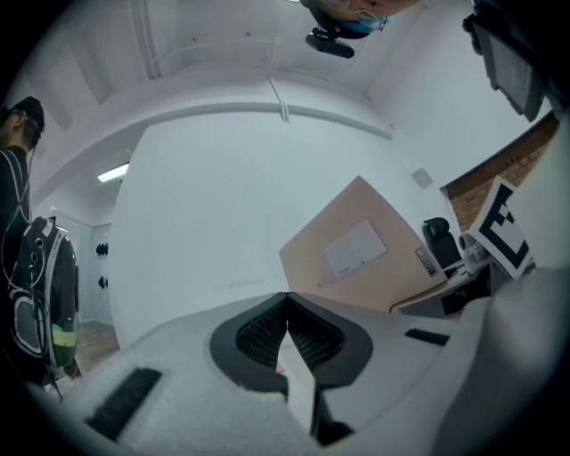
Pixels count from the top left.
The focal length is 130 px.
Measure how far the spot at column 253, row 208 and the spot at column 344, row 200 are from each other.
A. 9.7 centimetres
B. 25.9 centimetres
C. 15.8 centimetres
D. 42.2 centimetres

D. 42.2 centimetres

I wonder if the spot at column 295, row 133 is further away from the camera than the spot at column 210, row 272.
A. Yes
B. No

A. Yes

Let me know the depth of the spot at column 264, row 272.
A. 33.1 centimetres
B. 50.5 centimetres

B. 50.5 centimetres

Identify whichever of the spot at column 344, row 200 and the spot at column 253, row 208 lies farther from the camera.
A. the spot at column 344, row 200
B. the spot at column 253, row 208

B. the spot at column 253, row 208

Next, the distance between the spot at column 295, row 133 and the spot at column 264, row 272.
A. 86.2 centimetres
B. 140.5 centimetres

A. 86.2 centimetres

